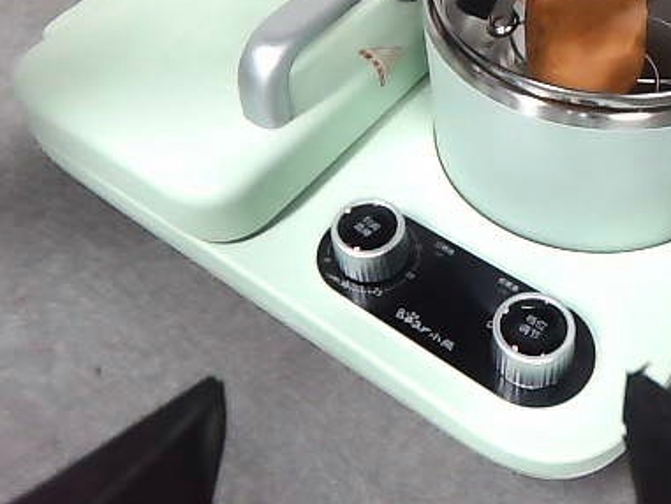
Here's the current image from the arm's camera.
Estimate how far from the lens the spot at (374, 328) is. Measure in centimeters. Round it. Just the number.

34

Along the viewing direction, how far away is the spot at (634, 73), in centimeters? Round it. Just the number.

33

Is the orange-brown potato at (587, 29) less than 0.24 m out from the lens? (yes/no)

No.

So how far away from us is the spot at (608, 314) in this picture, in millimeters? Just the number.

330

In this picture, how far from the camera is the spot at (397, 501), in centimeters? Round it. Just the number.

35

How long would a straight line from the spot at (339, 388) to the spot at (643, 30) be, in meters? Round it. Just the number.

0.21

